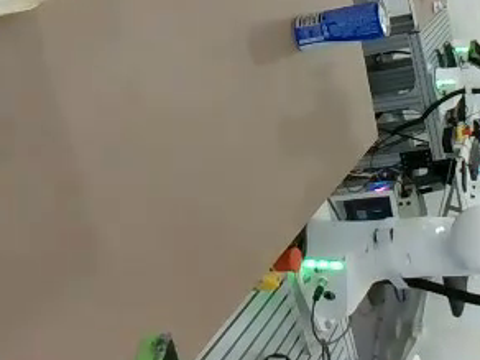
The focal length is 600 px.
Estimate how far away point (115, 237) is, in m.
0.46
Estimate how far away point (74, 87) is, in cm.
43.7
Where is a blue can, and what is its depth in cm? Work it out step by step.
Pixel: (357, 22)
Edges: (295, 31), (388, 19)
Apparent size = √((388 - 295)² + (31 - 19)²) = 94 px
Physical size ≈ 13.4 cm
Depth = focal length × physical size / apparent size = 600 × 13.4 / 94 = 85.5 cm
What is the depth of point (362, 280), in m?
1.06
